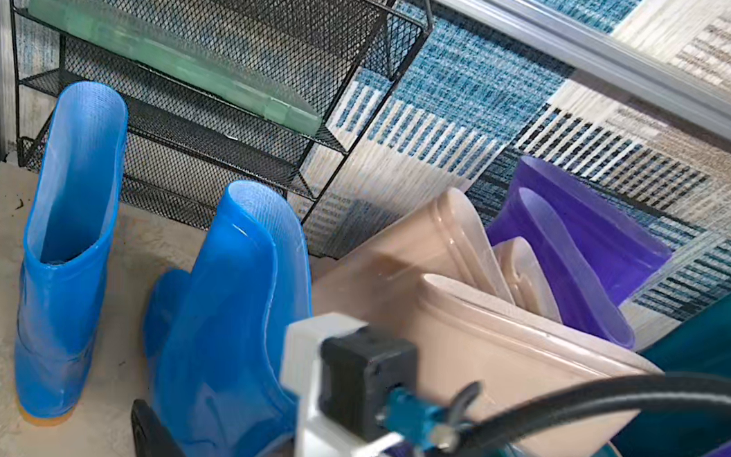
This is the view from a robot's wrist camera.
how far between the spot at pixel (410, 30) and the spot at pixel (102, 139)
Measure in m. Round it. My estimate is 0.35 m.
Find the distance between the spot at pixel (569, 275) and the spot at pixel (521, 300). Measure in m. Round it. About 0.04 m.
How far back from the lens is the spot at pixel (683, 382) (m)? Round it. 0.16 m.
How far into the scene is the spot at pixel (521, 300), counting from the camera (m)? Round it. That's 0.47 m.
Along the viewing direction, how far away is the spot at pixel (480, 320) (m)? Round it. Maybe 0.35 m.
